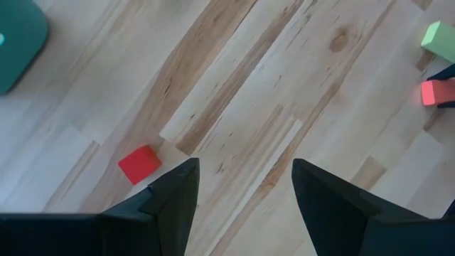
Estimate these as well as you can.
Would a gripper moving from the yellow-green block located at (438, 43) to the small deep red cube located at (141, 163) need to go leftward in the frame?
Yes.

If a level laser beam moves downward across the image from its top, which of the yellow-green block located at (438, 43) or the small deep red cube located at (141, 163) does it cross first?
The yellow-green block.

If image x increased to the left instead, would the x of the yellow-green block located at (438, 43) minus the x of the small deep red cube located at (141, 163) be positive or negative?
Negative.

